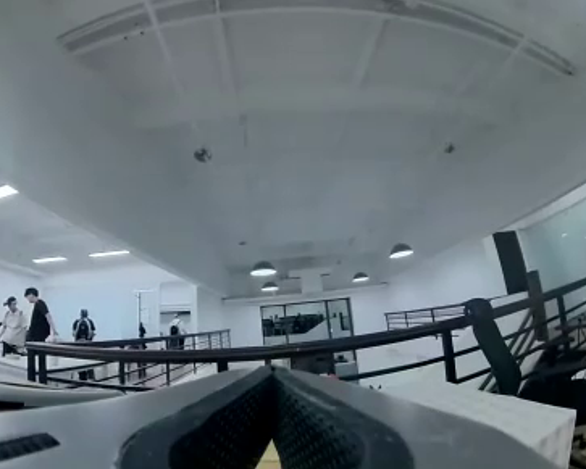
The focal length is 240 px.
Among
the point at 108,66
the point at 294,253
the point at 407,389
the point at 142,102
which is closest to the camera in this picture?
the point at 407,389

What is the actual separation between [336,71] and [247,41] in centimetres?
102.5

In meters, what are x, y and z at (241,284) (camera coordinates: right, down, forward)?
(-1.529, 1.487, 7.029)

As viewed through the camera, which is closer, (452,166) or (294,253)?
(452,166)

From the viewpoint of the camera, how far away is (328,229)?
18.840ft

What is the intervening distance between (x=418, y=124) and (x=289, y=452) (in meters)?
4.023

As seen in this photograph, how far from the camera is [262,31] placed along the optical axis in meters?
2.016

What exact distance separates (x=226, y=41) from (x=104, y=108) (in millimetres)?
1558

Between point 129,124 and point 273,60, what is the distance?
1.908 metres

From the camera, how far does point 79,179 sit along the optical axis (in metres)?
2.024

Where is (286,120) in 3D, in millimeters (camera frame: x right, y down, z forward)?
(-70, -1491, 3035)

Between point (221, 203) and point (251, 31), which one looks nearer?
point (251, 31)

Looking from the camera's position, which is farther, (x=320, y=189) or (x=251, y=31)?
(x=320, y=189)

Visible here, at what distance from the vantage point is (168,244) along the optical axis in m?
3.793

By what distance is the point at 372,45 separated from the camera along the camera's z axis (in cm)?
223.0

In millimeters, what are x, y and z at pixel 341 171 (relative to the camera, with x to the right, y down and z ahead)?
(813, -1055, 4027)

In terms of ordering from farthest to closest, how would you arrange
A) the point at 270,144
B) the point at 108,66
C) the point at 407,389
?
the point at 270,144 > the point at 108,66 > the point at 407,389

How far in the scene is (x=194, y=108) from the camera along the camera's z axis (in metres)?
2.649

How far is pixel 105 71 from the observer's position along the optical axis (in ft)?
6.384

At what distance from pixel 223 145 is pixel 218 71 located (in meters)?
1.075

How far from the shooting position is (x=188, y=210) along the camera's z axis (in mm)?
4158

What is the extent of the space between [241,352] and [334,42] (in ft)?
9.565

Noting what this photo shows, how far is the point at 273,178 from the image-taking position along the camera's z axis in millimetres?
3998
